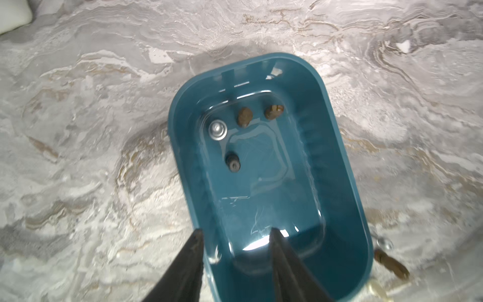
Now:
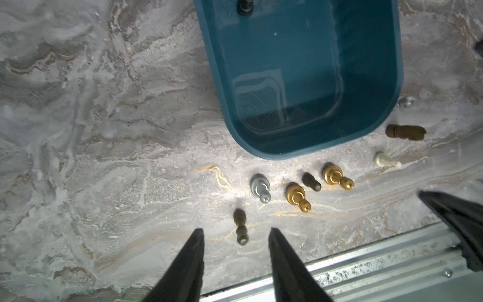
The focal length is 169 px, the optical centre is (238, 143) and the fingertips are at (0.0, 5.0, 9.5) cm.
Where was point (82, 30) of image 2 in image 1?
[92, 188]
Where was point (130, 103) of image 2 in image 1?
[130, 248]
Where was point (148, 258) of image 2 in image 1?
out of view
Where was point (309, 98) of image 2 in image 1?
[296, 233]
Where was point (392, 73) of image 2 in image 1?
[362, 239]
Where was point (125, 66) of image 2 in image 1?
[127, 215]
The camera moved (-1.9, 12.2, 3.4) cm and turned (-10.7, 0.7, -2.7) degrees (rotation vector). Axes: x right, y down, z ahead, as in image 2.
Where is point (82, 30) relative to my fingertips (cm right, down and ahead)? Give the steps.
In image 1: (92, 188)
Lens distortion: small, but non-square pixels can throw off triangulation
Depth by eye ~ 18.8 cm
Right of the camera ~ -17.4 cm
Down from the camera ~ -11.8 cm
From the fingertips = (right, down, depth) - fingertips = (-17.4, -11.8, 18.8) - (0.0, 5.0, 9.5) = (-17.4, -16.8, 9.3) cm
Between the fingers? no
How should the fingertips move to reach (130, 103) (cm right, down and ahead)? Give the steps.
In image 1: (130, 248)
Lens distortion: small, but non-square pixels can throw off triangulation
Depth by eye ~ 20.1 cm
Right of the camera ~ -12.8 cm
Down from the camera ~ -4.4 cm
From the fingertips = (right, down, depth) - fingertips = (-12.8, -4.4, 20.1) - (0.0, 5.0, 9.5) = (-12.8, -9.4, 10.6) cm
Between the fingers? no
